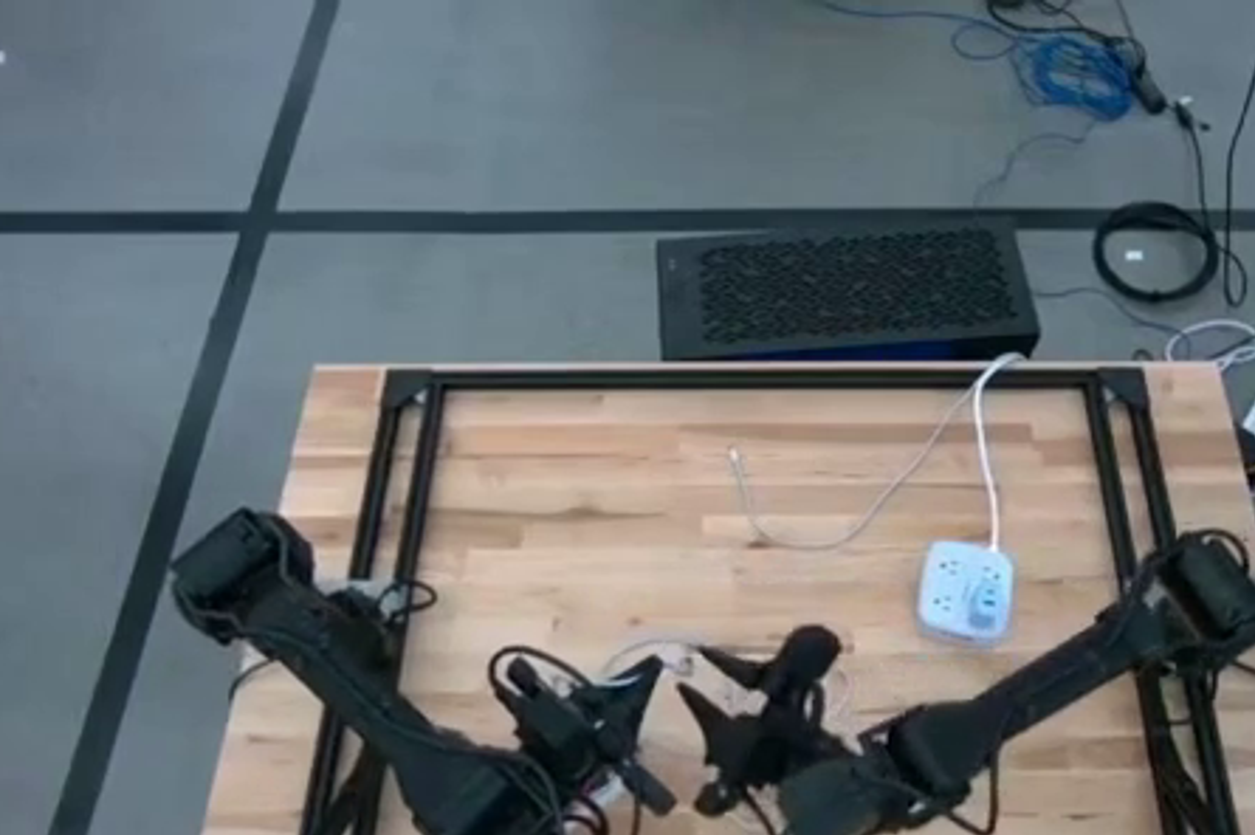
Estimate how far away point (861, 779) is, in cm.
63.7
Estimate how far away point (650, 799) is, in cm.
69.4
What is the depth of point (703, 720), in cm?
78.2
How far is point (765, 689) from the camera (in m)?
0.750
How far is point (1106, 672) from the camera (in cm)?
65.0
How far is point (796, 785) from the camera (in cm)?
64.8
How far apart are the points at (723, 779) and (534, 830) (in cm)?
14.8
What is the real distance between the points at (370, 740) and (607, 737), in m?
0.181
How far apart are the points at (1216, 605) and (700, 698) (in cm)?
42.4
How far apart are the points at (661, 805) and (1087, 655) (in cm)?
34.2
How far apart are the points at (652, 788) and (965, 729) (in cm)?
24.6
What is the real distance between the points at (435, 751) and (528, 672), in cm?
12.1
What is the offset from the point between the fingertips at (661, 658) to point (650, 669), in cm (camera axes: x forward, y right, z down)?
-1.2, -0.9, 0.8
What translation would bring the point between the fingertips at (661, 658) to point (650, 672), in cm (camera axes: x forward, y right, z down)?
-1.3, -0.8, 1.0
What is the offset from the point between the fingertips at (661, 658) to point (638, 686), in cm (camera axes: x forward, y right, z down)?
-2.1, -1.7, 2.0
